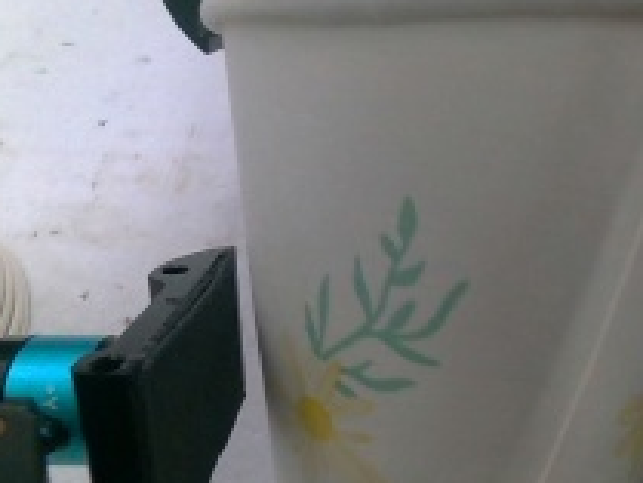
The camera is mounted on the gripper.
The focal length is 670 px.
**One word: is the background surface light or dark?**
Light

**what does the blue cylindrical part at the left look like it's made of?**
It looks like anodized metal.

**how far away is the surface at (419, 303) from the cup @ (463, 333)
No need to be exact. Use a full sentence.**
As the crow flies, the cup @ (463, 333) to the surface at (419, 303) is 5 mm.

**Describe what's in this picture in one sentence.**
A close-up of a white, tapered container with green leaves and yellow flowers on it, next to a black gripper finger with a teal-blue part, over a pale, speckled surface.

